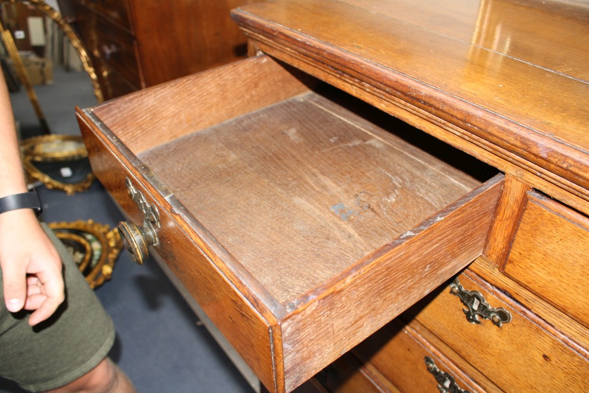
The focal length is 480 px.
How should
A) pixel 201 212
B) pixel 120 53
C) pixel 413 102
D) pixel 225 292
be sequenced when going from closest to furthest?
pixel 225 292
pixel 413 102
pixel 201 212
pixel 120 53

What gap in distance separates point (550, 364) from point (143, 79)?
131 centimetres

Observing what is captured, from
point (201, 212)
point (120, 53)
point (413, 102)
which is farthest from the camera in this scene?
point (120, 53)

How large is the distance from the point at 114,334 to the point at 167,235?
1.59 feet

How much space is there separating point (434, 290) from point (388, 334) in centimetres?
17

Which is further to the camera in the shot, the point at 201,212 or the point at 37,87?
the point at 37,87

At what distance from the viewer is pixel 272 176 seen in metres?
0.74

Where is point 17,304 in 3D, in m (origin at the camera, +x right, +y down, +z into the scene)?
(-0.34, 0.13, 0.59)

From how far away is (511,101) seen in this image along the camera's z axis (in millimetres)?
509

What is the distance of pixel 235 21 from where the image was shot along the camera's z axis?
0.83m

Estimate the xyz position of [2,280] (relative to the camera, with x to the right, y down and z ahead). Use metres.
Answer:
(-0.43, 0.12, 0.70)

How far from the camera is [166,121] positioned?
77 cm

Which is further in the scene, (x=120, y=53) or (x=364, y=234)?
(x=120, y=53)

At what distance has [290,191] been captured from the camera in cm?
70

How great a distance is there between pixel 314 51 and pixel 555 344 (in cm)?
48

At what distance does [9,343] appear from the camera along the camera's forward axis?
0.76 metres

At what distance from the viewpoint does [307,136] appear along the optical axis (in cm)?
83

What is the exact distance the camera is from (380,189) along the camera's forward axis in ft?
2.29

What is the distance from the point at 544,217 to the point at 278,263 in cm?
30

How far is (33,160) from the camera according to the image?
168cm

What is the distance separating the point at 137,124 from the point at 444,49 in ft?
1.52

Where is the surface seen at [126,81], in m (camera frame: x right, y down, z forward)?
(-0.58, -0.40, 1.63)
